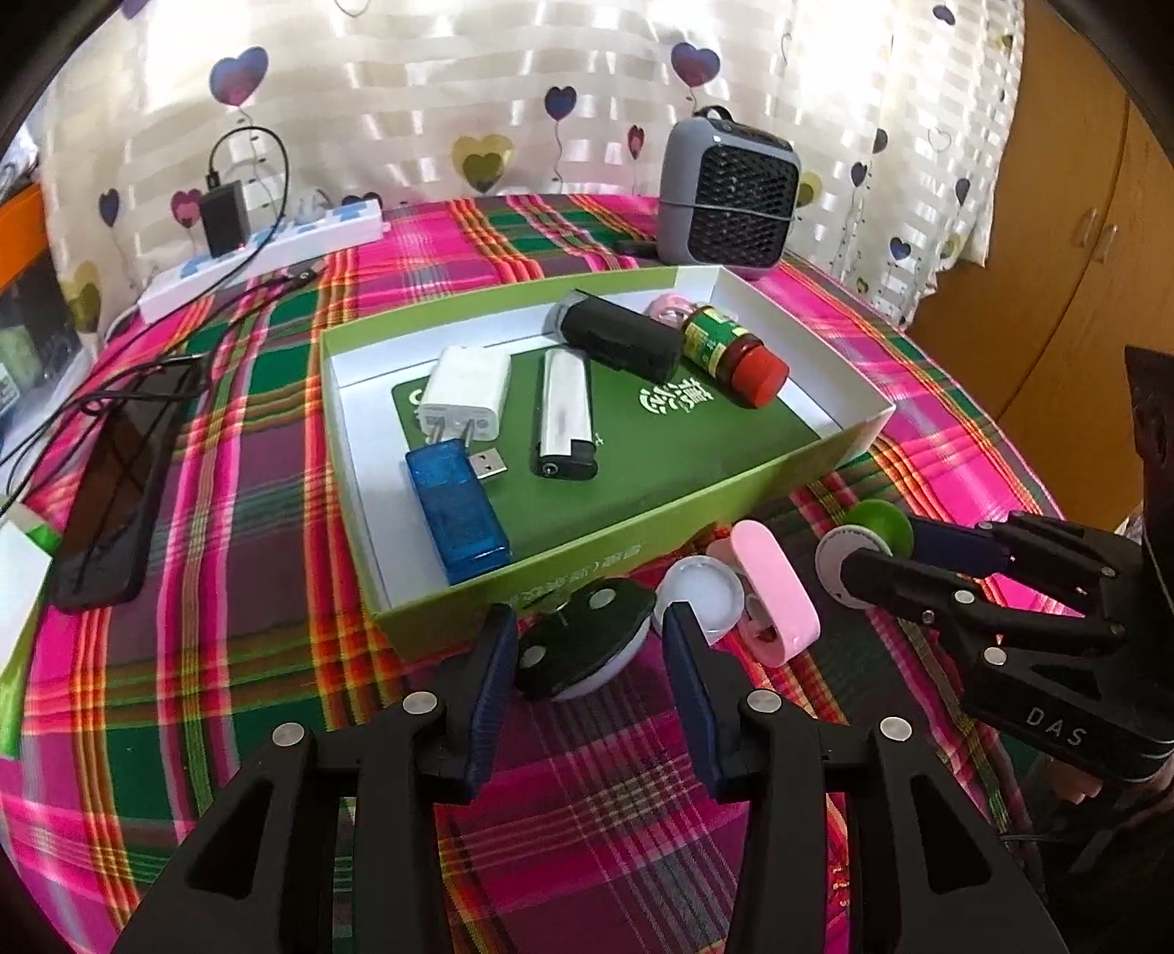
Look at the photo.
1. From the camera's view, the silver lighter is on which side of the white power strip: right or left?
right
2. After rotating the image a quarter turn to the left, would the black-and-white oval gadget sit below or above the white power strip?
above
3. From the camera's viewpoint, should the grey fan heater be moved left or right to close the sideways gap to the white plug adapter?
left
